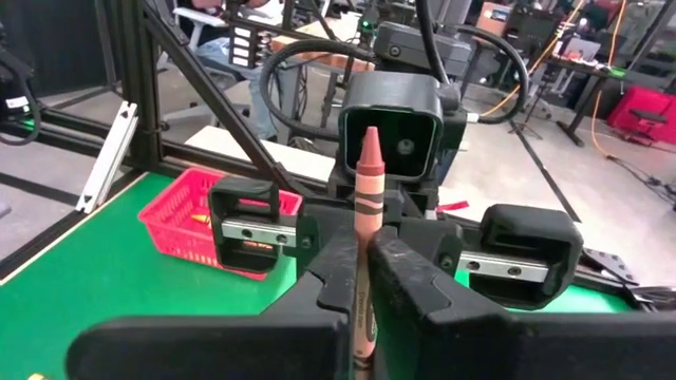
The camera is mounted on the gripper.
If you measured from the camera, how much farther would the surface at (555, 170) be than the surface at (241, 169) (cm)? Just about 242 centimeters.
The surface at (182, 257) — depth (cm)? It's 38 centimeters away.
Which is nearest the camera out of the surface at (423, 185) and the surface at (484, 93)? The surface at (423, 185) is closer.
how much further is the surface at (621, 117) than the surface at (568, 39) from the cam
I need it in cm. Roughly 60 centimeters.
Give the 3D distance separating the surface at (568, 39) and the surface at (423, 185). I need it in cm. Around 430 centimeters, point to point.
